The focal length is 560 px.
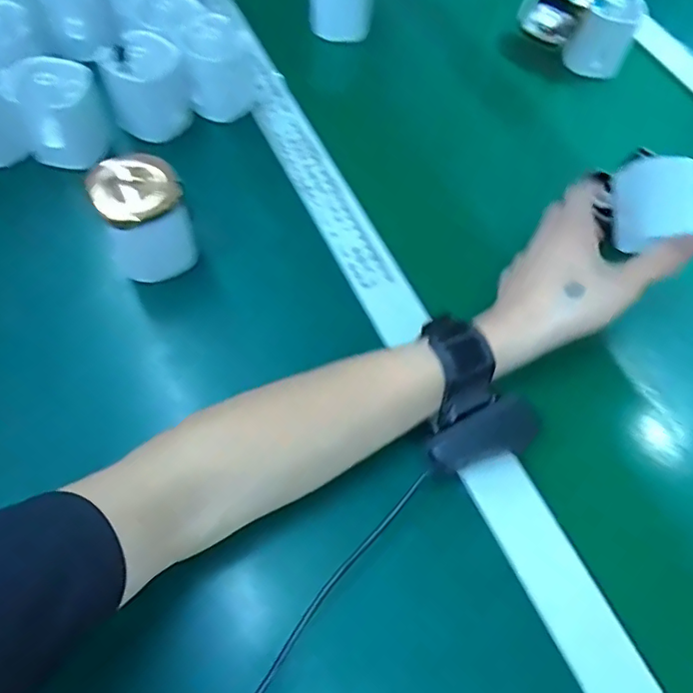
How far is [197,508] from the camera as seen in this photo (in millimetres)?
279

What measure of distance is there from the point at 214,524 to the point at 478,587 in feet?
0.59

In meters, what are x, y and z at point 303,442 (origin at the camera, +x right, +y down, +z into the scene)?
(-0.024, 0.053, 0.310)

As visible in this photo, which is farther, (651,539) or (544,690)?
(651,539)

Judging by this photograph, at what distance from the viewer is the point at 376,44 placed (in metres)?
0.63

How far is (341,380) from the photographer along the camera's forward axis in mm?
320

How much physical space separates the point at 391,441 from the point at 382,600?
0.10 meters

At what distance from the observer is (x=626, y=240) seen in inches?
17.84

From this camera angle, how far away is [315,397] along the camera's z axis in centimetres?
31.4

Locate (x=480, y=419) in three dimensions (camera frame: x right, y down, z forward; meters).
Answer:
(0.084, 0.046, 0.351)

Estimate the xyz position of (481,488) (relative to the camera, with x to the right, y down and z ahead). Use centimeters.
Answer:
(8.6, 9.0, 35.8)

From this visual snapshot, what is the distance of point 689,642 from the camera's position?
16.53 inches

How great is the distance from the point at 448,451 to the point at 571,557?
11.0 cm

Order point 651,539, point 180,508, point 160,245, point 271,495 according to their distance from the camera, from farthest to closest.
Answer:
point 651,539, point 160,245, point 271,495, point 180,508

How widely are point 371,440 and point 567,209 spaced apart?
0.744 feet

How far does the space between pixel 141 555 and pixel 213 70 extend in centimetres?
39.6

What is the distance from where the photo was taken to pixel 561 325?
36.1cm

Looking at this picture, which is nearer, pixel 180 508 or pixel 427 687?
pixel 180 508

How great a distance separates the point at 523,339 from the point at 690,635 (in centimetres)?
27.2

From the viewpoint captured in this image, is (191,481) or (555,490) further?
(555,490)

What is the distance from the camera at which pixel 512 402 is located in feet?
1.17

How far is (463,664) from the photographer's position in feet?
1.17

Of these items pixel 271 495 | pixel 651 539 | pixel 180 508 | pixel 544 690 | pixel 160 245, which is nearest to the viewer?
pixel 180 508
